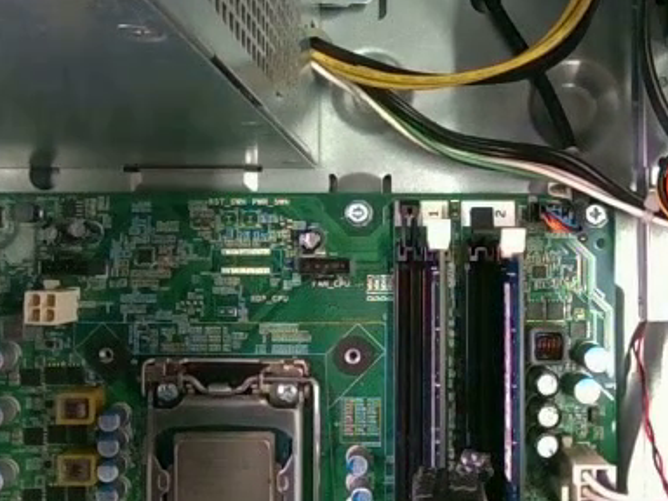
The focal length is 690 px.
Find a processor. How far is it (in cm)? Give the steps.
Location: (228, 484)
Opposite edges: (173, 487), (275, 487)
Apparent span = 275 - 173 = 102 px
True span ~ 3.0 cm
Distance = focal length * true span / apparent span = 690 * 3.0 / 102 = 20.3 cm
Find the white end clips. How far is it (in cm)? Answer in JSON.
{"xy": [439, 233], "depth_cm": 19.2}
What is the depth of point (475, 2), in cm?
22.5
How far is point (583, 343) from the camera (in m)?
0.209
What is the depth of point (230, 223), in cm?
21.1
